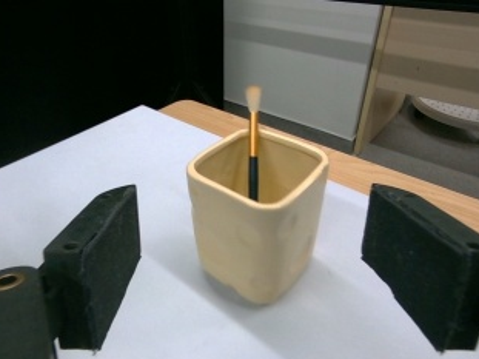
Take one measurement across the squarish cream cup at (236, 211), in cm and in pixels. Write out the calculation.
Physical size ≈ 9.3 cm
Opposite edges: (193, 204), (317, 226)
Size in pixels = sqrt((317 - 193)^2 + (226 - 204)^2) = 126 px
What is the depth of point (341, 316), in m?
0.256
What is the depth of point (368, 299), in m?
0.266
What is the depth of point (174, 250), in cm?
31.7
